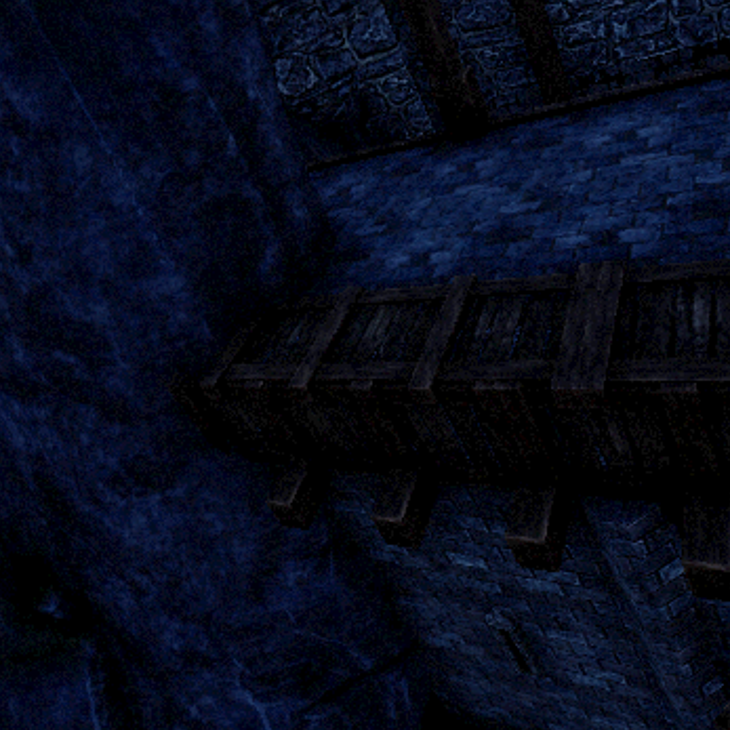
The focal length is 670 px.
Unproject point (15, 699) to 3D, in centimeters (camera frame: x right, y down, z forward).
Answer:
(-375, 345, 767)

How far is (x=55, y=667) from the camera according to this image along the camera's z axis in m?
7.55

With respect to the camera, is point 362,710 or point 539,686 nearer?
point 539,686

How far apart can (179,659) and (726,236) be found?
6308 millimetres

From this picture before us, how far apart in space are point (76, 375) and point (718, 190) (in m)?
5.60

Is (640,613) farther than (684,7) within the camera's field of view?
No

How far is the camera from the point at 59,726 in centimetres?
768

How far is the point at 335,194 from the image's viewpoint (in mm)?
7474

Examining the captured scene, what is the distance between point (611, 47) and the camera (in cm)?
905

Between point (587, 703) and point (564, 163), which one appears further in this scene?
point (587, 703)

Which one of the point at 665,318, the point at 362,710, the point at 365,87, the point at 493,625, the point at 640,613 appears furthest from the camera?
the point at 365,87

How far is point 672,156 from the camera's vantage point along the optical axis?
532 cm

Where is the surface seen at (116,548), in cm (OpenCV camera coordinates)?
(-248, 173, 694)

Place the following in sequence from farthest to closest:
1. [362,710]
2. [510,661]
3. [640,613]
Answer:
[362,710] → [510,661] → [640,613]

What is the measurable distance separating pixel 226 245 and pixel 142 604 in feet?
12.4

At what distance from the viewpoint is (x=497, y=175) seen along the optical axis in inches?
246

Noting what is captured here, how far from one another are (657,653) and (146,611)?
461cm

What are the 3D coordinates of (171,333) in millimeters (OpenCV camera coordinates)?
(-1762, -325, 6009)

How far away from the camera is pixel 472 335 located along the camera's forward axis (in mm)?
4758

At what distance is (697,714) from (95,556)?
5.47 m

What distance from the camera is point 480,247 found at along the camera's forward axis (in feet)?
18.1

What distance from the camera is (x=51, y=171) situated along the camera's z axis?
5583 millimetres

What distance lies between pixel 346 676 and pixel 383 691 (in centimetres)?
49
